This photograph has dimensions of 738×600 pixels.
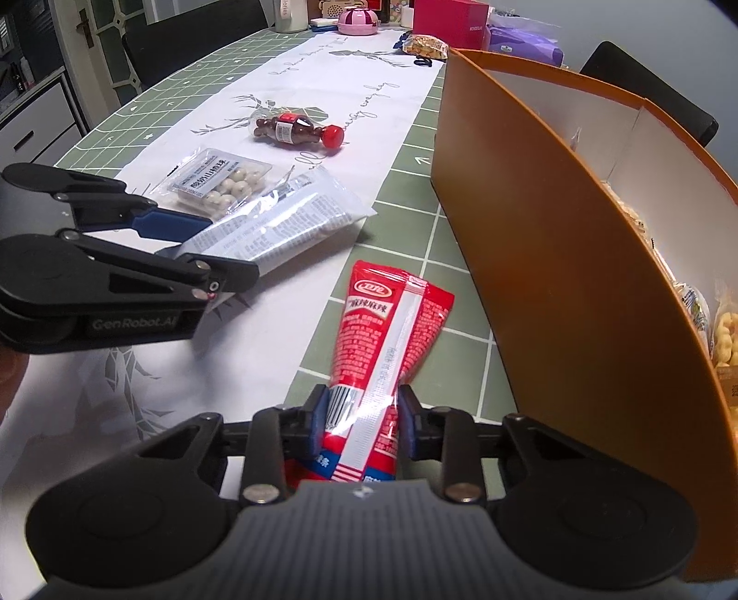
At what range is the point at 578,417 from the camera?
116 mm

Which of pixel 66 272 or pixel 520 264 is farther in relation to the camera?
pixel 520 264

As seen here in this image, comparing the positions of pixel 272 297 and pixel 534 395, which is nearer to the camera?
pixel 534 395

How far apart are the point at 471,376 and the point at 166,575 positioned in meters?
0.173

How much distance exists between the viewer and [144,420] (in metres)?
0.162

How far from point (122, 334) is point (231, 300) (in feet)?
0.375

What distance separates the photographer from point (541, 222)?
0.132 meters

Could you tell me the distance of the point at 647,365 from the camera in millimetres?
80

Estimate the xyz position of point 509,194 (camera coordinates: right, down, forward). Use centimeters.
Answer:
(7.2, -5.8, 15.5)

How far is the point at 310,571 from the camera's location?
39 millimetres

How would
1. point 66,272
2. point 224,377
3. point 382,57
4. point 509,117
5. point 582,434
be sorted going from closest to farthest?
point 66,272
point 582,434
point 509,117
point 224,377
point 382,57

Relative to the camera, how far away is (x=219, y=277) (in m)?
0.150

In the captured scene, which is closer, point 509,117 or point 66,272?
point 66,272

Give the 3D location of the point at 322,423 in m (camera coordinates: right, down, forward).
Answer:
(-0.014, 0.040, 0.118)

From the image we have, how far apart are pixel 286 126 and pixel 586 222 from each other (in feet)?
0.881

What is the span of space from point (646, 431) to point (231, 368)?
7.65 inches

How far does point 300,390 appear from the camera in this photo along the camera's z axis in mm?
177

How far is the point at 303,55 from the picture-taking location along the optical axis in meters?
0.486

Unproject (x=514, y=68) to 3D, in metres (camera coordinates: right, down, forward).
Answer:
(0.109, -0.175, 0.188)

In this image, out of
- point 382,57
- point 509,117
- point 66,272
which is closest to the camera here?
point 66,272

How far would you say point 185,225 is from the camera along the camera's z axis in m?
0.186

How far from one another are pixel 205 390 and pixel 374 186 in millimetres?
196

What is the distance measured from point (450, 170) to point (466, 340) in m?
0.120
